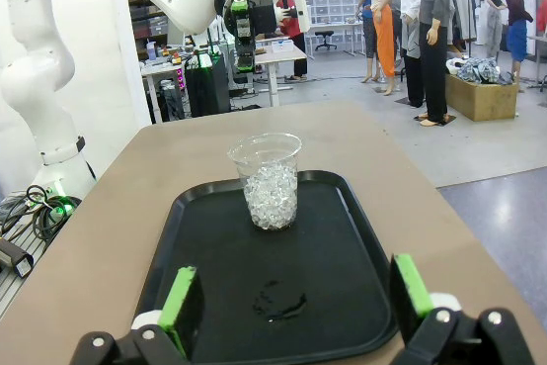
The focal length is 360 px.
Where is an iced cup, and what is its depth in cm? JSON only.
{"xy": [268, 179], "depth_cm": 39.6}
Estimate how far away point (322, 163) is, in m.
0.602
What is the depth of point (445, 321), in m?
0.081
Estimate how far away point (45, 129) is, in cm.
73.5
